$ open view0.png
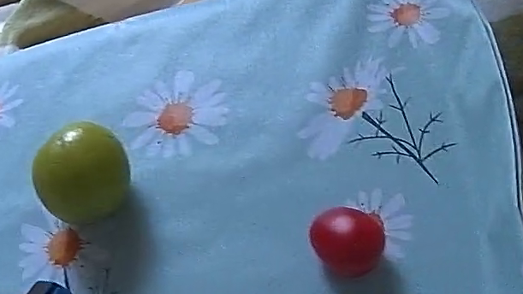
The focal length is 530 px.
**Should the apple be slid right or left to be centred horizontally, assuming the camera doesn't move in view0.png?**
right

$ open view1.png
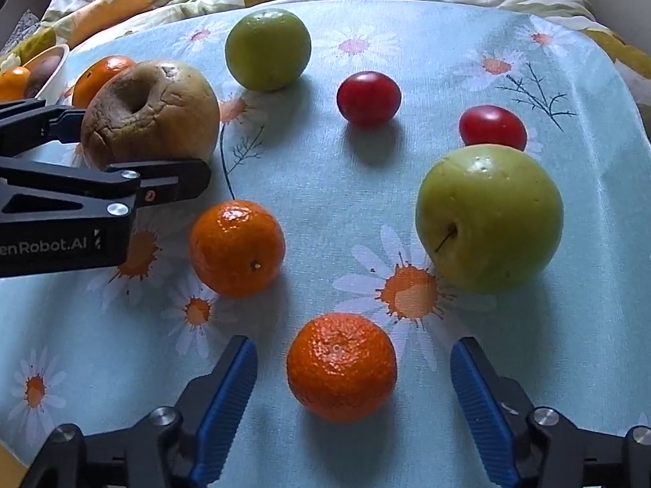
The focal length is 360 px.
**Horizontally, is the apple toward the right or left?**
right

